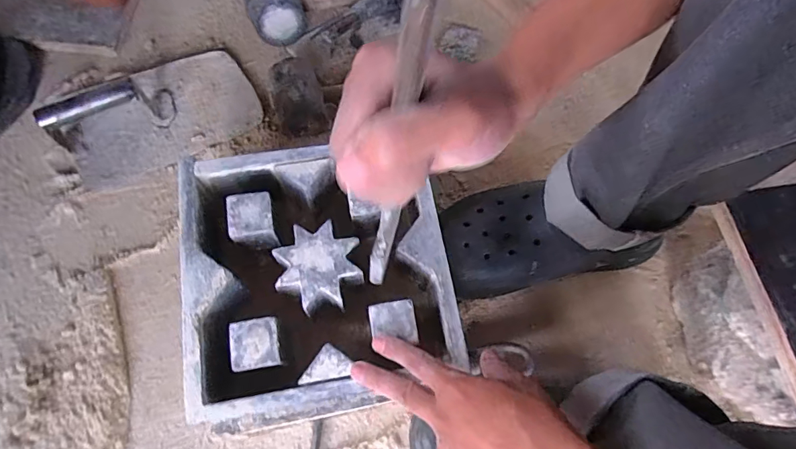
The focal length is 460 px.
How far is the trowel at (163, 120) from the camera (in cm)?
55.3
